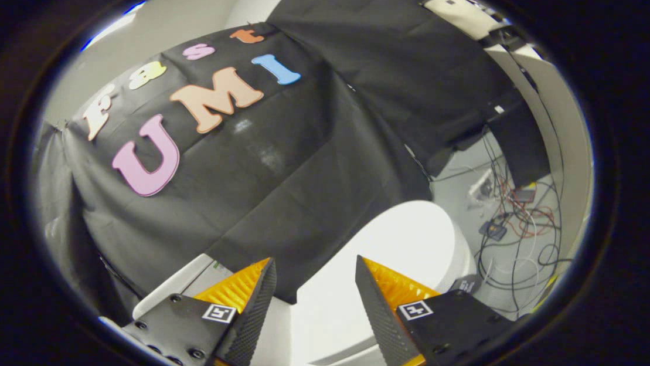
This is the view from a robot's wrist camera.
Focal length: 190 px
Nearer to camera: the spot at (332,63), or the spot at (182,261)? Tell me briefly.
Looks like the spot at (182,261).
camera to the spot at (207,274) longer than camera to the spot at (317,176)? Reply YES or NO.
NO.
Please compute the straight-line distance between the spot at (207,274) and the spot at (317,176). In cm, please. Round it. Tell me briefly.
approx 58 centimetres
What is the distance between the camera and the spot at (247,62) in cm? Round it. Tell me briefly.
About 75 centimetres.
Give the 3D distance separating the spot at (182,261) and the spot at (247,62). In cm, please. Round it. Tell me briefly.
I get 107 centimetres.
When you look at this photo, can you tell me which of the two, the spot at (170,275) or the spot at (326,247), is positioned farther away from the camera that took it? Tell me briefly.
The spot at (326,247) is the more distant one.
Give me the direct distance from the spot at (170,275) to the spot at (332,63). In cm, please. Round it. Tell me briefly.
Around 151 centimetres.
